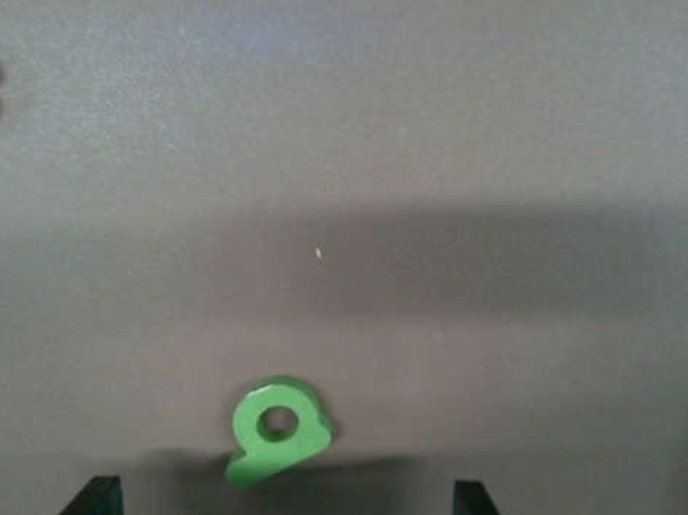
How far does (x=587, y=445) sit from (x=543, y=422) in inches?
0.59

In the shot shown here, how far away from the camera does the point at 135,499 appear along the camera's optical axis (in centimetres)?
16.2

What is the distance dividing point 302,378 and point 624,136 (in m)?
0.106

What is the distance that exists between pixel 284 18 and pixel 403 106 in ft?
0.120

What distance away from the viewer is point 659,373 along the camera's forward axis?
158 mm

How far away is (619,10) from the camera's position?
0.472 feet

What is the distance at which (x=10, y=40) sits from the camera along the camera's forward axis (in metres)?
0.144

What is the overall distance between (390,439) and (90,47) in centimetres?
13.2

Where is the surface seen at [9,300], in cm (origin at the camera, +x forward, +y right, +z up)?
(15.3, -9.3, -1.2)

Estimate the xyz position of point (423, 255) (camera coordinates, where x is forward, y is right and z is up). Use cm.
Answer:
(15.3, 2.1, 0.0)

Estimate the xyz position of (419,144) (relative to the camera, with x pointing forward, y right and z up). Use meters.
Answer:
(0.148, 0.019, 0.029)

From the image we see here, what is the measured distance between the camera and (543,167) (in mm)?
150

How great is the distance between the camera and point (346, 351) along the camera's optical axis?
0.513 feet

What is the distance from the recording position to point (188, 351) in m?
0.156

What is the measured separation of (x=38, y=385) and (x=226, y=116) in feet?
0.305

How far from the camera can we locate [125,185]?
149 millimetres

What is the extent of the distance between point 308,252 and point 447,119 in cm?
5.0

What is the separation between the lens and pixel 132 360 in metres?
0.156
